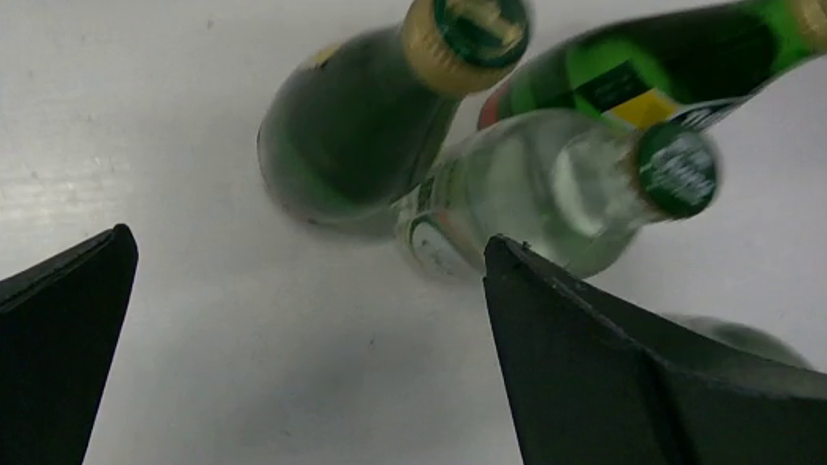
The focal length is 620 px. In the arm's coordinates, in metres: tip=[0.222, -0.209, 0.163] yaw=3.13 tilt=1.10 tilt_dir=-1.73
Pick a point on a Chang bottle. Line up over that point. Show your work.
Chang bottle: at (552, 178)
Going straight down, the gripper lands at: (233, 271)
Error right in the image ≈ 0.092 m
Error up in the image ≈ 0.028 m
Image right, in the arm's axes = (cos(yaw), sin(yaw)) = (cos(3.13), sin(3.13)) = (-1.000, 0.012)
Image up, in the arm's axes = (-sin(yaw), cos(yaw)) = (-0.012, -1.000)
Move = error right × image right + error up × image up = 0.092 × (-1.000, 0.012) + 0.028 × (-0.012, -1.000) = (-0.092, -0.027) m
Goal = tip + move = (0.222, -0.209) + (-0.092, -0.027) = (0.130, -0.236) m
Length of the move = √((-0.092)² + (-0.027)²) = 0.096 m
Lined up before moving (within 0.02 m)? 0.096 ≥ 0.02, so no
